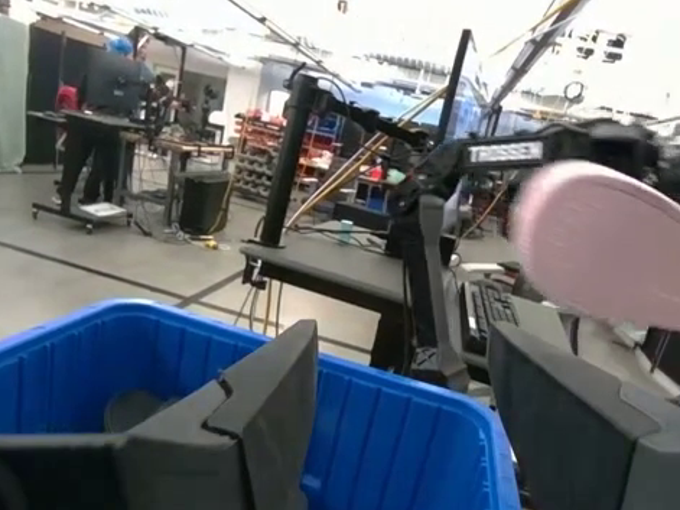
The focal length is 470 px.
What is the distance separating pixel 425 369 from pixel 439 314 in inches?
3.03

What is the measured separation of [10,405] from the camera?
0.40 metres

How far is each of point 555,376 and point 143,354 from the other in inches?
20.57

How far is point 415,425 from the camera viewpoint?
1.376 feet

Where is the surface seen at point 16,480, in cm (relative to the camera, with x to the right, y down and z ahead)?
(-2.5, 1.7, 3.6)

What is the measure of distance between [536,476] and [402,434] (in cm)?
36.6

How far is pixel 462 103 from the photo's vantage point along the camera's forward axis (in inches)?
36.79

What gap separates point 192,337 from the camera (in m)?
0.52

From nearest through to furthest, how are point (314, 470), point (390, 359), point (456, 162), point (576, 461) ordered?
point (576, 461)
point (314, 470)
point (456, 162)
point (390, 359)

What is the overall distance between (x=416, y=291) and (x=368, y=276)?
0.988 feet

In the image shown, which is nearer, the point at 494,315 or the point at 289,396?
the point at 289,396

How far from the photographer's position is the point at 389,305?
34.95 inches

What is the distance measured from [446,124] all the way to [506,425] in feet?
2.78

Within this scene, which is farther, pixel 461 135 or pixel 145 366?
pixel 461 135

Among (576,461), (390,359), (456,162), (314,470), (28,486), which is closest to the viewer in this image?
(28,486)

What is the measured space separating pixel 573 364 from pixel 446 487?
0.38 meters

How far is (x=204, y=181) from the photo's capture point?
3792 millimetres

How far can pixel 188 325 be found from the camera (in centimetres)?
51.7

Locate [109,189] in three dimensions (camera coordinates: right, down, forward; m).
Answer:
(-1.863, -0.525, 3.860)

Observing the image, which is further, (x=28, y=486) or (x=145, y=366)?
(x=145, y=366)

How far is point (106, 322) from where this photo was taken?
0.49 metres

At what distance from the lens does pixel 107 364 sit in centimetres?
50.2

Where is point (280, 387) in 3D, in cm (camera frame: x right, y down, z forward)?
(-0.9, 2.1, 7.3)
